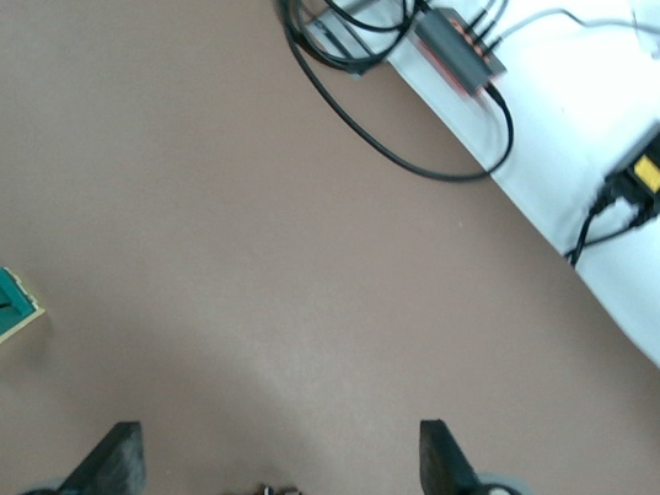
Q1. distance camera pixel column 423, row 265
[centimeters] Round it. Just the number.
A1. 45

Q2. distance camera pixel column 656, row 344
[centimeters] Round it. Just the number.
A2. 48

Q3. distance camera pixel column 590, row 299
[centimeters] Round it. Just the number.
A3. 47

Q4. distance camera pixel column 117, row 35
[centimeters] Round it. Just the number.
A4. 45

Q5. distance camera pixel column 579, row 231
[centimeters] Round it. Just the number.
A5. 49

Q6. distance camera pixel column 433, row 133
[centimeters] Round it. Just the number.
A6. 49

